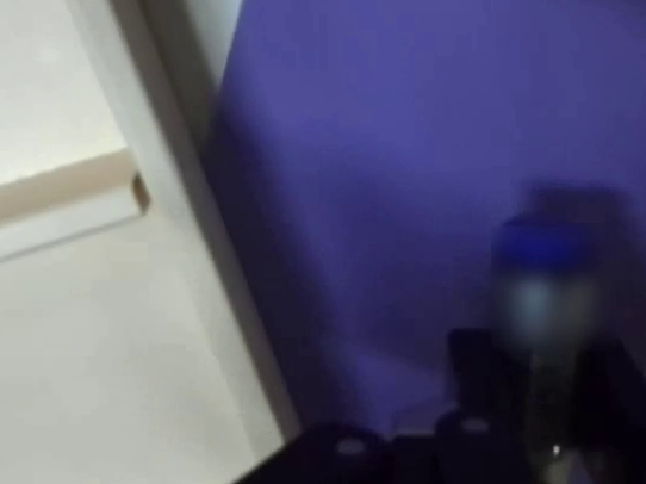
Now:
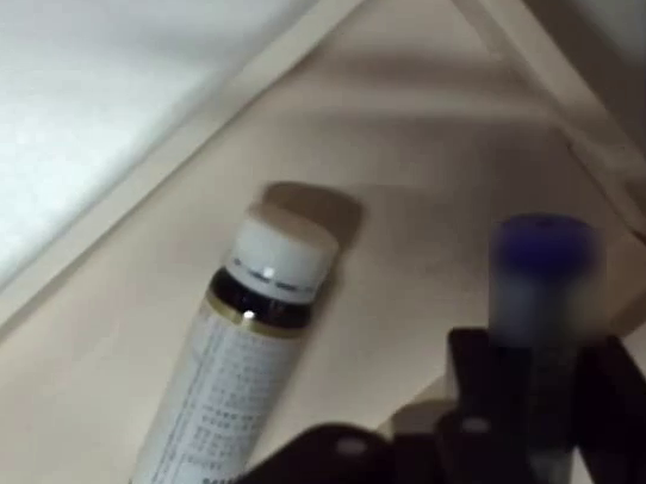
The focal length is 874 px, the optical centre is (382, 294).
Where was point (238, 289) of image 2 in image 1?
out of view
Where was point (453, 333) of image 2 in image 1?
on the gripper
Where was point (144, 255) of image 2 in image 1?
out of view
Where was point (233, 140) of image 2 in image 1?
out of view
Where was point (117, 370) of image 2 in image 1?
out of view
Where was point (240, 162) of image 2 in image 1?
out of view
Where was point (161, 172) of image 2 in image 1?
out of view
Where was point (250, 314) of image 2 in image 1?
out of view
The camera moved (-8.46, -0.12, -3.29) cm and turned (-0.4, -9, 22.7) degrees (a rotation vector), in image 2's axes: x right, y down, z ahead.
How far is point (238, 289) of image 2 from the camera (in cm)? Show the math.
Match in image 1: out of view, so can't triangulate
Estimated depth ~ 18.3 cm
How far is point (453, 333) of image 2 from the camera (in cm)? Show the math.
Match in image 1: it moves with the camera, so can't triangulate
Estimated depth ~ 16.7 cm
